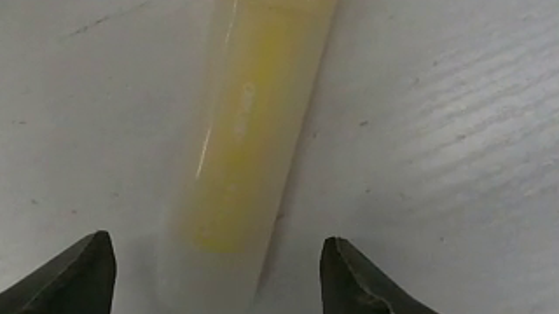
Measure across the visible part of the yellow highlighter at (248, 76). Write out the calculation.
Real span ≈ 2.3 cm
Edges: (206, 66), (311, 91)
Span in the image = √((311 − 206)² + (91 − 66)²) = 108 px
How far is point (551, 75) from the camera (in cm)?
14.4
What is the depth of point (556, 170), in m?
0.150
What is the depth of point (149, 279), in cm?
16.9
